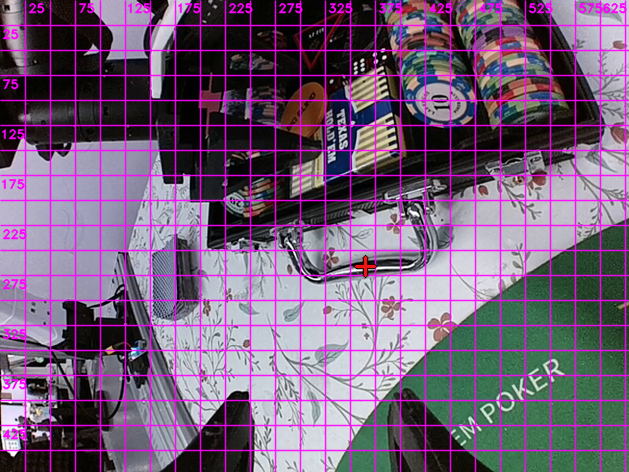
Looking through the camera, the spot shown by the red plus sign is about 19.5cm away.
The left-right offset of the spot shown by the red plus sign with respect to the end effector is 2.8cm to the right.
